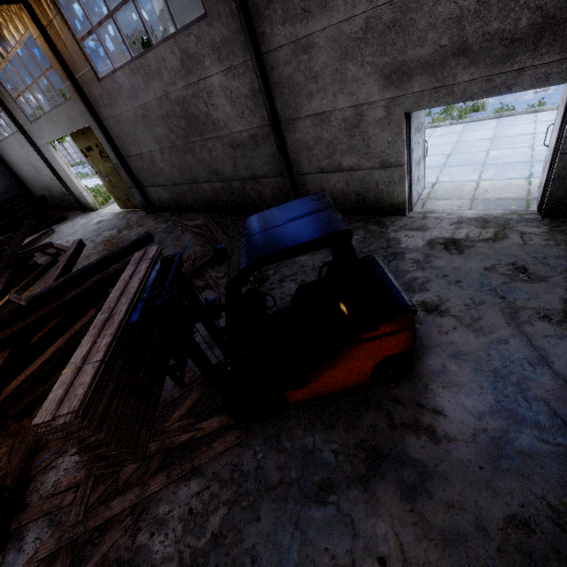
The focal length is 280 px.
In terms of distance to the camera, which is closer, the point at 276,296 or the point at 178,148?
the point at 276,296

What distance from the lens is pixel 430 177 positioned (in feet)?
26.6

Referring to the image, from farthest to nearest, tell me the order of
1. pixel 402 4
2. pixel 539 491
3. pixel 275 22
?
pixel 275 22, pixel 402 4, pixel 539 491

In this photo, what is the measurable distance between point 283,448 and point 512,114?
12.8 metres

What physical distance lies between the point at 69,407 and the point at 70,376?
385 millimetres

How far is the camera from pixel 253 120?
7270 mm

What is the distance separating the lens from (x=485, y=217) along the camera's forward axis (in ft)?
19.2

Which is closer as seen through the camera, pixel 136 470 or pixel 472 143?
pixel 136 470

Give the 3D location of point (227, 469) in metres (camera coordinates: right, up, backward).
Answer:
(-0.70, -2.32, -3.52)

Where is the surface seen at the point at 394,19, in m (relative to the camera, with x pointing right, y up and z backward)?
(1.82, 4.33, -4.65)

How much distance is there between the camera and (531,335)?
12.1ft

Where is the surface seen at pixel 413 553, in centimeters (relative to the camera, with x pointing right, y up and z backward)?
(115, -240, -252)

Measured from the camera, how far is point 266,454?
11.6 ft

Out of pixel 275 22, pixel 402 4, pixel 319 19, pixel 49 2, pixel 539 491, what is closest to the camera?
pixel 539 491

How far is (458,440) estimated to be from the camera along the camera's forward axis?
3.06m

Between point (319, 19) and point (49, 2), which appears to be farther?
point (49, 2)

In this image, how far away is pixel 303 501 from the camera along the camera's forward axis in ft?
9.98

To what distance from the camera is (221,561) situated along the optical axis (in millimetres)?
2863

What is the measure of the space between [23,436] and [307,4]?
8885 millimetres

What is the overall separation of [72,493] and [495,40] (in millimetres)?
8810

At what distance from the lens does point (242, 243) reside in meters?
2.97

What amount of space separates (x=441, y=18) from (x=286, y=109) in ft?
10.7

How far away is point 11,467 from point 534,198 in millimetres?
10533
